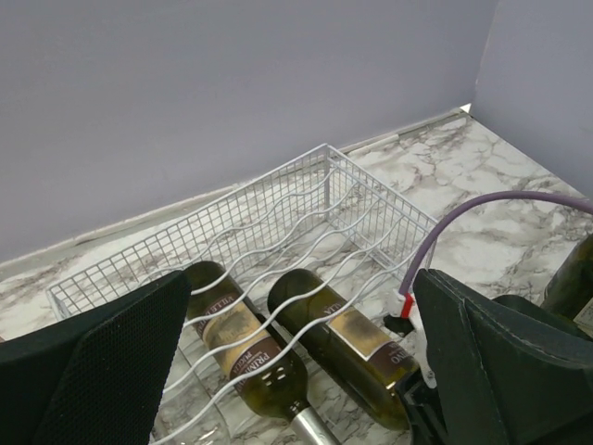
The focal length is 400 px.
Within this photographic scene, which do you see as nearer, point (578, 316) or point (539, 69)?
point (578, 316)

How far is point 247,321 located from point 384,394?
16.6 cm

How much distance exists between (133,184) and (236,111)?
0.199 metres

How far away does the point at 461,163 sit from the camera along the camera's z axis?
29.10 inches

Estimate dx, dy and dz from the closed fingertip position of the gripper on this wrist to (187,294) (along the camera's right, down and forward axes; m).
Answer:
(-0.043, 0.006, 0.002)

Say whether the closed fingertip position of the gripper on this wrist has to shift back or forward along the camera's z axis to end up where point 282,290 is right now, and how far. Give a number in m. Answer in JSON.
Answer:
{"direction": "forward", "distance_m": 0.324}

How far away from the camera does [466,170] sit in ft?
2.376

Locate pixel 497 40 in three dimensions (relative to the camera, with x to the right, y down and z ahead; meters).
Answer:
(0.401, -0.364, 0.775)

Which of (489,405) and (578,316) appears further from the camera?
(578,316)

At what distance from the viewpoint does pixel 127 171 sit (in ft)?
2.077

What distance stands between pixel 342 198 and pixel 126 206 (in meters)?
0.352

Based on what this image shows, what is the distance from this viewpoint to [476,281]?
555 mm

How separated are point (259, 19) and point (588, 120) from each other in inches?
22.59

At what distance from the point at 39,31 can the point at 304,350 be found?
48.3cm

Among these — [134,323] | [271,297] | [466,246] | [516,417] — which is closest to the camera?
[516,417]

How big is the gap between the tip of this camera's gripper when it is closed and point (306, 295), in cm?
31.0

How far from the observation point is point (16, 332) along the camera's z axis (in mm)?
550

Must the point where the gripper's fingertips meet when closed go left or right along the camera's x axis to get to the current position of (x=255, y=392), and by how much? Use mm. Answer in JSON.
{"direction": "left", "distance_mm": 44}

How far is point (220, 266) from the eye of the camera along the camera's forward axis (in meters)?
0.512

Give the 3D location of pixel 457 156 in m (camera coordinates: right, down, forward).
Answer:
(0.310, -0.127, 0.755)

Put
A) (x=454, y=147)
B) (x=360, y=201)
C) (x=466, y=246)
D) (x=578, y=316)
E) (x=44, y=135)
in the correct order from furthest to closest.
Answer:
(x=454, y=147) → (x=360, y=201) → (x=466, y=246) → (x=44, y=135) → (x=578, y=316)

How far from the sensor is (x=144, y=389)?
0.113m

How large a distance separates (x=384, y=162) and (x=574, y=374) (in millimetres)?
718

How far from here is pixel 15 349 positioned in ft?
0.259

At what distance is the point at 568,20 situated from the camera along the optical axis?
2.088 ft

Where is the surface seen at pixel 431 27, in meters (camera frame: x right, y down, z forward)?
(0.244, -0.352, 0.709)

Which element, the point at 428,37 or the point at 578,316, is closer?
the point at 578,316
